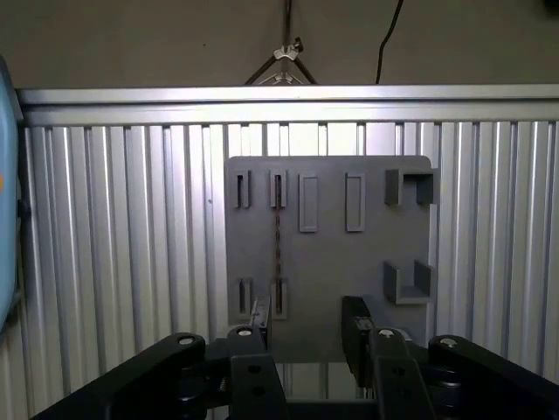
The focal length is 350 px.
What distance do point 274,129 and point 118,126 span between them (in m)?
0.158

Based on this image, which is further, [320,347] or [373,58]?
[373,58]

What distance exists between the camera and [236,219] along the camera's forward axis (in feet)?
1.146

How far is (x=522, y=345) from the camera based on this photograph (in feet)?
1.219

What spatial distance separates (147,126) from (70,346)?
9.82 inches

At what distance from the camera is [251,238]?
1.151 feet

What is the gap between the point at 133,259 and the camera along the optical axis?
36.2 centimetres

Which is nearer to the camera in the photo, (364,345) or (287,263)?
(364,345)

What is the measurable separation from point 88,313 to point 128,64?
946 mm

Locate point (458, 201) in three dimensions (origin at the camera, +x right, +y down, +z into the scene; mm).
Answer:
(186, -13, 359)

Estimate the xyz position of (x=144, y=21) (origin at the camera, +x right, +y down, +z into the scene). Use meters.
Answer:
(-0.421, -0.596, 1.061)

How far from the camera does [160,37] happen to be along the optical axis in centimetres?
106.4

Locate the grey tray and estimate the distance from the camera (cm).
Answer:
[332,263], 35.4 cm

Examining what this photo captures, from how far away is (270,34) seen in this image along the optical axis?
3.482 feet

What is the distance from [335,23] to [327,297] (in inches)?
39.71

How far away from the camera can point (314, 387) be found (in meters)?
0.374

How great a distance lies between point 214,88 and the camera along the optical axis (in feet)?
1.128

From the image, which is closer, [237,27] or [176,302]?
[176,302]

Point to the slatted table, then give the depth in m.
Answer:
(114, 246), 0.360 m
